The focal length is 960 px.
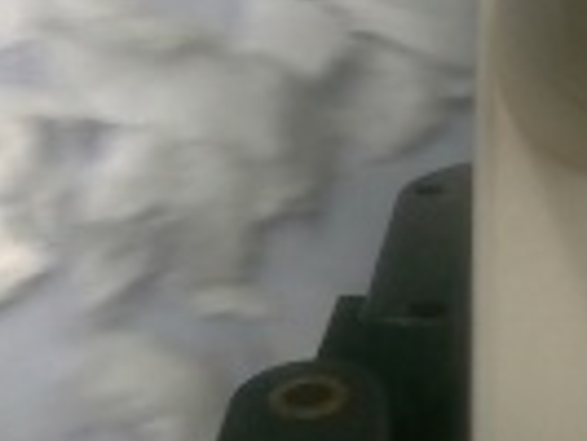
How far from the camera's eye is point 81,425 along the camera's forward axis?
13.4 cm

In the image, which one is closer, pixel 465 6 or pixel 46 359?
pixel 46 359

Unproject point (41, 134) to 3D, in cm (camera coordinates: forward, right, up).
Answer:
(14.9, -3.5, 1.2)

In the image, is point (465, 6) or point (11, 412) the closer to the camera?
point (11, 412)

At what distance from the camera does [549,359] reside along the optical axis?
7.6 cm

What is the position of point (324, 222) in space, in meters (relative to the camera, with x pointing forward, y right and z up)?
(0.151, 0.005, 0.000)

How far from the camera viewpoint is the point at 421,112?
0.534 ft

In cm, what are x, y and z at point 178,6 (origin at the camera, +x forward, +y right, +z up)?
(16.5, -1.8, 3.5)

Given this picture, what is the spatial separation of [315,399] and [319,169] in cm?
8.2

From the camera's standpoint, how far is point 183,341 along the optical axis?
0.140 meters

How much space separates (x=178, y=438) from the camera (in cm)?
13.4

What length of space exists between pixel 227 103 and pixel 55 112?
0.025m

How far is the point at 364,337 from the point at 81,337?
65 mm

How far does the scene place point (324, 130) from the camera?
0.158 metres

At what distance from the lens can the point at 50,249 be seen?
0.467 ft

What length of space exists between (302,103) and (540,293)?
0.283ft

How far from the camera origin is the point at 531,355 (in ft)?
0.252

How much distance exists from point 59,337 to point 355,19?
7.2 centimetres

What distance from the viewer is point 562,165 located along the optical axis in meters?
0.086

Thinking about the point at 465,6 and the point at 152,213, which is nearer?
the point at 152,213
